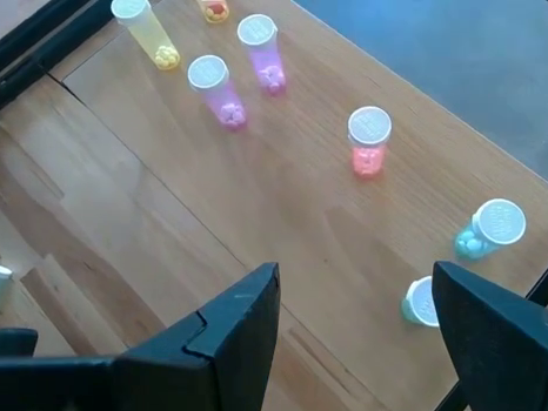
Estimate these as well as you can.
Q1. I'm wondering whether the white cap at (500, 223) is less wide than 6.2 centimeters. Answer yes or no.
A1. Yes.

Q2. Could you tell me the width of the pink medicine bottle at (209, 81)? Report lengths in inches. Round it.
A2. Around 1 inch.

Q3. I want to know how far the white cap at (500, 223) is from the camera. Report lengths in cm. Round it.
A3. Around 21 centimeters.

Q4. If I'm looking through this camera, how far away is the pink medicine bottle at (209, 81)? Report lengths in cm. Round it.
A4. Around 25 centimeters.

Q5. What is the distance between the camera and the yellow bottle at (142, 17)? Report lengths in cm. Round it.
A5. Around 28 centimeters.

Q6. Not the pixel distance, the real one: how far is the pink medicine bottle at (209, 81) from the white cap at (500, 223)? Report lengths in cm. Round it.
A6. Around 20 centimeters.

